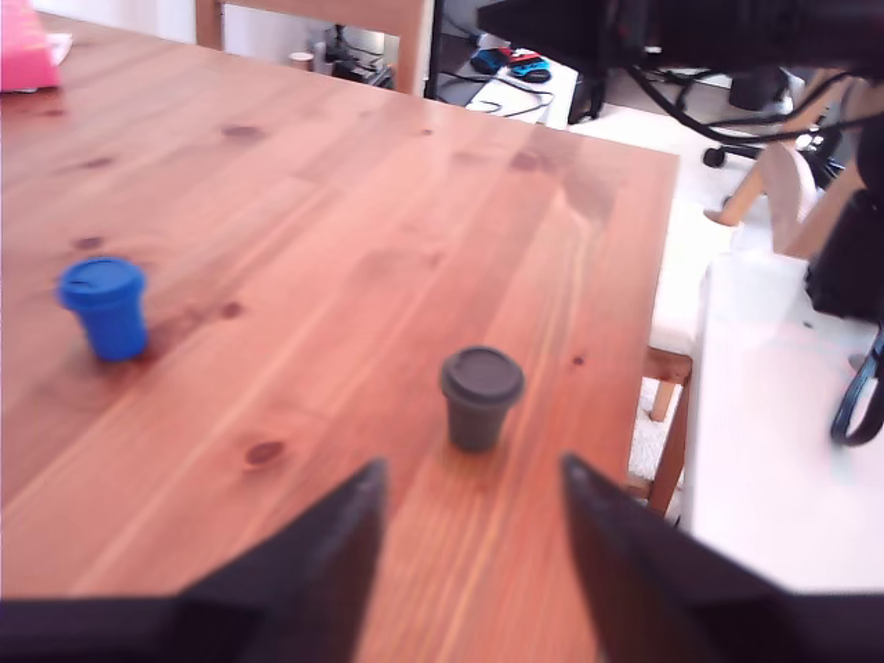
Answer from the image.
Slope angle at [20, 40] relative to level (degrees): 2
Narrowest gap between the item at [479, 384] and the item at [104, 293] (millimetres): 143
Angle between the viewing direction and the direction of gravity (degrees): 50
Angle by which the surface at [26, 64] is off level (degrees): 89
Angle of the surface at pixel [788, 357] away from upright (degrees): 84
